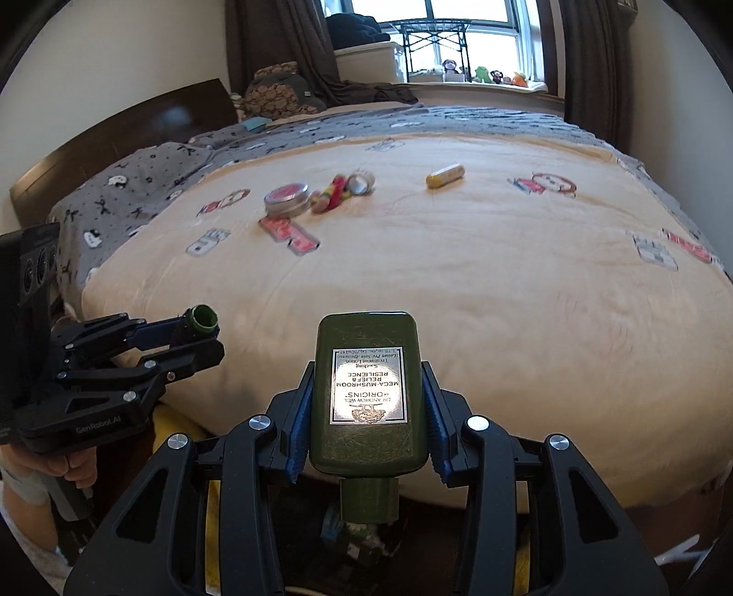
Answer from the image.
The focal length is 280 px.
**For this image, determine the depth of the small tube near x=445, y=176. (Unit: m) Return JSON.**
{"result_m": 0.358}

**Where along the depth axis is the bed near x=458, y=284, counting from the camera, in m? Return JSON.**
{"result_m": 0.215}

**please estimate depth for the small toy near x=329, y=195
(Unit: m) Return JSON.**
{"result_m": 0.350}

